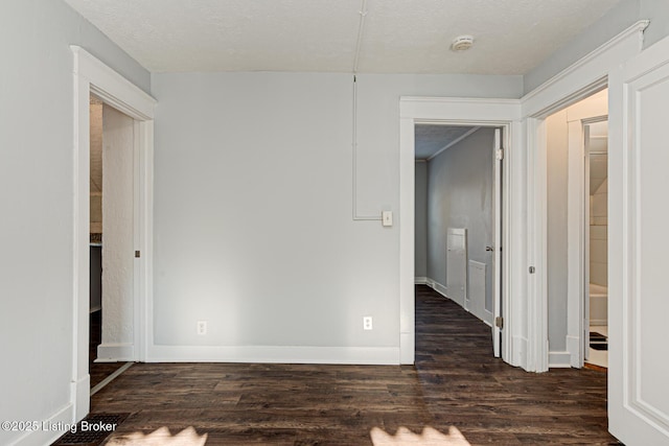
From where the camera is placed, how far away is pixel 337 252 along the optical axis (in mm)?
3053

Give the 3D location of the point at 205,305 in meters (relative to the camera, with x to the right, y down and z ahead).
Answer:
(-1.08, 0.69, 3.04)

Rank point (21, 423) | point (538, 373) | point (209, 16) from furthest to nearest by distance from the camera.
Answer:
point (538, 373), point (209, 16), point (21, 423)

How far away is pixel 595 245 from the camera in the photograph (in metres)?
4.89

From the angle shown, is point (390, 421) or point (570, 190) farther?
point (570, 190)

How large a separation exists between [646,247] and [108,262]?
12.1 feet

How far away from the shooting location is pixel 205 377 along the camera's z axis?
8.99 ft

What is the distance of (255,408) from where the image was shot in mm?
2283

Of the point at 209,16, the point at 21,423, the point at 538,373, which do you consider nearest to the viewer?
the point at 21,423

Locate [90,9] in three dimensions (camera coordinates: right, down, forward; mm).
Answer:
(-1417, -1238, 2113)

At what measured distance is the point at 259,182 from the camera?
305 cm

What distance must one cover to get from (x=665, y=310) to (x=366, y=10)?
2171 millimetres

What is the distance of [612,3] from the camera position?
204 cm

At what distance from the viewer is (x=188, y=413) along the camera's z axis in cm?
224

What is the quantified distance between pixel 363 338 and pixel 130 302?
197 centimetres

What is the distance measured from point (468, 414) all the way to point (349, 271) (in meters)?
1.32

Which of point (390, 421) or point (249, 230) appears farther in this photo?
point (249, 230)

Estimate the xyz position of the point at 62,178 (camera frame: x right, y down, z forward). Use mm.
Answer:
(-1499, -247, 2004)

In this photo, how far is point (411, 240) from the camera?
3.05 meters

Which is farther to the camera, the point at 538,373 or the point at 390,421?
the point at 538,373

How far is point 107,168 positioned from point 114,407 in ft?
6.17

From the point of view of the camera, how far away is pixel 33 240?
182 cm

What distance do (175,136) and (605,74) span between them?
3.06 meters
